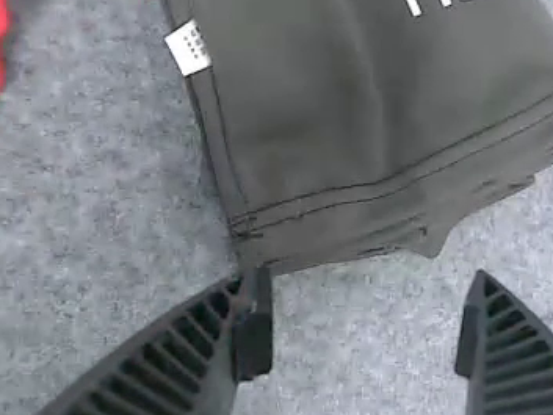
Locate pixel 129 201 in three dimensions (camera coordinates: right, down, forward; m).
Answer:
(-0.053, -0.002, 0.257)

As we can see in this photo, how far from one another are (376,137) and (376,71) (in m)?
0.025

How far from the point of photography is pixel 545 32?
0.270 m

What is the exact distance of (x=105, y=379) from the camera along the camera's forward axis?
9.9 centimetres

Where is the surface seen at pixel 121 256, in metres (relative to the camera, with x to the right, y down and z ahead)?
(-0.055, 0.017, 0.256)

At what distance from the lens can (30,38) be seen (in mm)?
249

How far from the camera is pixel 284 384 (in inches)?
10.67

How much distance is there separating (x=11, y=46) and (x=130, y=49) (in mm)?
39

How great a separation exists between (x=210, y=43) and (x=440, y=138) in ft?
0.298

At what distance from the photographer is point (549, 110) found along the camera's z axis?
0.257 m

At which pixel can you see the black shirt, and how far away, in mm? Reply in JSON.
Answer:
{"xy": [339, 18], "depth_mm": 253}

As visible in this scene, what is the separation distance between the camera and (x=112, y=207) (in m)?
0.256

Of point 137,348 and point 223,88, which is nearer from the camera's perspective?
point 137,348

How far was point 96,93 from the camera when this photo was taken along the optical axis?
10.04 inches

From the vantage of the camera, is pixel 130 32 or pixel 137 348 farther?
pixel 130 32

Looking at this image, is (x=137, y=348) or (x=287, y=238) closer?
(x=137, y=348)

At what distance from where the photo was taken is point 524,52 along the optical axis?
26.5cm

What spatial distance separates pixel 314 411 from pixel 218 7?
154mm
